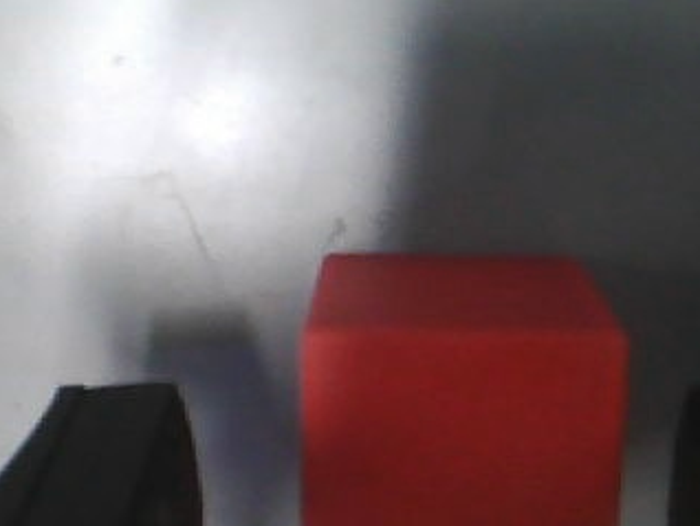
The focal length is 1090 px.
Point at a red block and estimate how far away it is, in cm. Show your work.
Location: (465, 379)
Opposite edges: (305, 441), (622, 445)
Span in the image = √((622 − 305)² + (445 − 441)²) = 317 px
Actual span ≈ 3.3 cm
Distance = focal length × actual span ÷ span in the image = 1090 × 3.3 ÷ 317 = 11.3 cm
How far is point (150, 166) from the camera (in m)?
0.142
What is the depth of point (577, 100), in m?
0.141
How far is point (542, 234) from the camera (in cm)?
14.3
